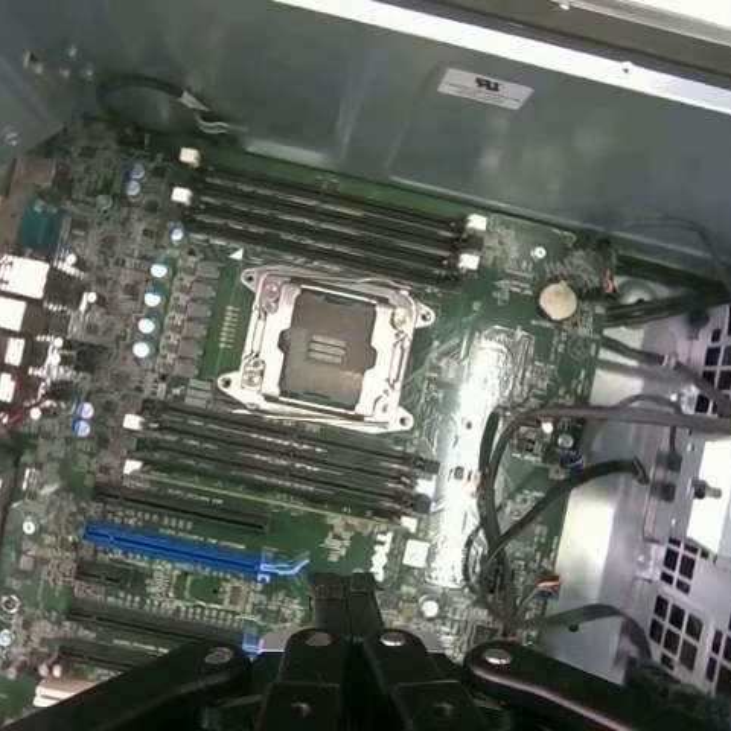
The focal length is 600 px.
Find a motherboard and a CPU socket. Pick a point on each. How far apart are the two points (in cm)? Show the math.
Motherboard: at (273, 366), depth ~ 30.8 cm
CPU socket: at (326, 346), depth ~ 31.4 cm
Difference across the image ~ 2.9 cm
Depth difference = 31.4 - 30.8 = 0.6 cm
Distance = sqrt(difference across the image**2 + depth difference**2) = sqrt(2.9**2 + 0.6**2) = 3.0 cm
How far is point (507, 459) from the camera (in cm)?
31.9
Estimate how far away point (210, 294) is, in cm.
31.0
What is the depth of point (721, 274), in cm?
31.3
